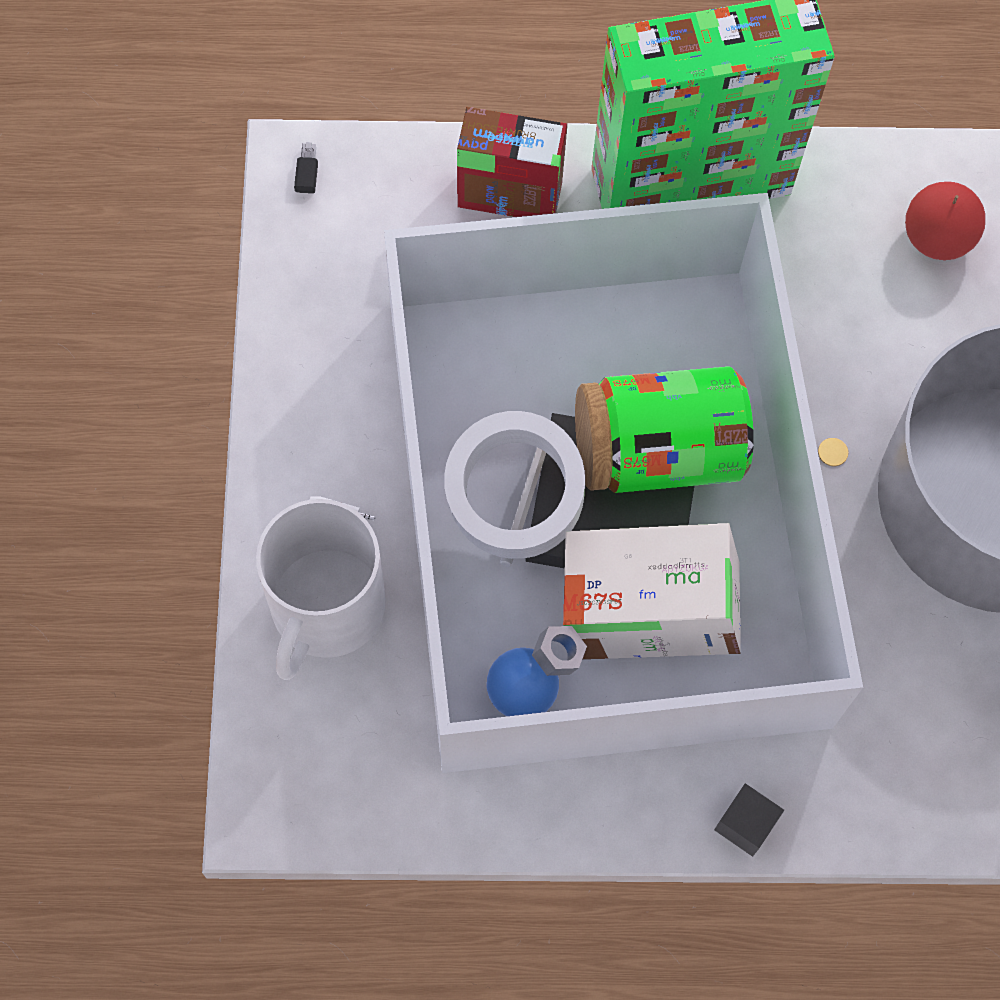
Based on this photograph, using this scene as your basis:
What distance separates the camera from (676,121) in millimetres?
1453

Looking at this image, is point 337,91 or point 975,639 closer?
point 975,639

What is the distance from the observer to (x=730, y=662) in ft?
4.777

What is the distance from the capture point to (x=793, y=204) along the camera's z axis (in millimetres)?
1604

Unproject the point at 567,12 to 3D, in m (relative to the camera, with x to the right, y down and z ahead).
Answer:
(0.097, -0.701, 2.713)

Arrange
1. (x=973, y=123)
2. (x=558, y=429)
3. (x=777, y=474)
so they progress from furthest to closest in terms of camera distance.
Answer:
(x=973, y=123) → (x=777, y=474) → (x=558, y=429)

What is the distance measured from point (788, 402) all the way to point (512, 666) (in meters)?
0.292

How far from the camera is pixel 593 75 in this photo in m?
2.676

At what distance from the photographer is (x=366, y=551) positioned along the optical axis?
4.731 ft

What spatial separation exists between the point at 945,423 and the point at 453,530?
40.9cm

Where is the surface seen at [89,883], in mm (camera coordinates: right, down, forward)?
(-492, 460, 2261)

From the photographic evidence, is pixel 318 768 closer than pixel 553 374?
Yes

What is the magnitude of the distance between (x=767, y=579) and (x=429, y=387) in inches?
12.33

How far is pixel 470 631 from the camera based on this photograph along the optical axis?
146.1 cm

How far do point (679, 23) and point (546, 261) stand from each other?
0.216m

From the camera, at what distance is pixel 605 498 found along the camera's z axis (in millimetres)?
1474

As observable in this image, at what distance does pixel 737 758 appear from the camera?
143.2 cm
